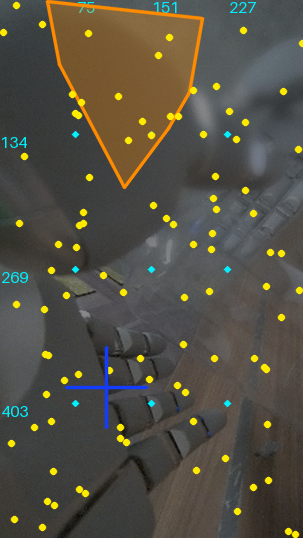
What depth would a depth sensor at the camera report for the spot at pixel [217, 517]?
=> Its depth is about 0.179 m.
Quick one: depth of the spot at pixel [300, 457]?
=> Approximately 0.164 m.
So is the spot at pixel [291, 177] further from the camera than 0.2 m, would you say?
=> Yes.
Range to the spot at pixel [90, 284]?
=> That's 0.708 m.
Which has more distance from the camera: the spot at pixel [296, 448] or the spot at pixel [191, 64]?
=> The spot at pixel [191, 64] is further.
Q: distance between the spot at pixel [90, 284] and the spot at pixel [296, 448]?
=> Approximately 0.582 m.
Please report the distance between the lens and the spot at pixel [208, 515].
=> I'd estimate 0.188 m.
